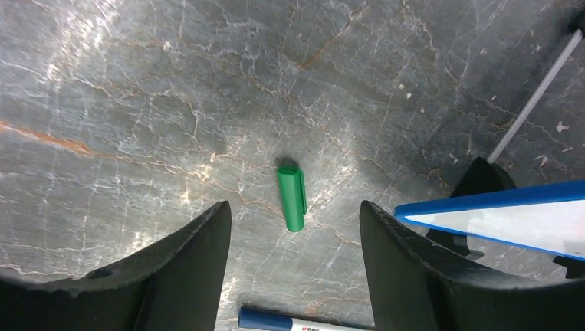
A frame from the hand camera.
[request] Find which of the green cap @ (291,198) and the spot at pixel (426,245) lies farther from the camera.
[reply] The green cap @ (291,198)
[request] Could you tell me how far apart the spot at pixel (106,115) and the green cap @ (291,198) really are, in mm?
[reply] 99 mm
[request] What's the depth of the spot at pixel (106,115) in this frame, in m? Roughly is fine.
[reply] 0.15 m
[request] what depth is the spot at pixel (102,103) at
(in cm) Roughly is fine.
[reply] 15 cm
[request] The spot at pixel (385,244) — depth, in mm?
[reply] 107 mm
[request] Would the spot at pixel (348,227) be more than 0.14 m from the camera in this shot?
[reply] Yes
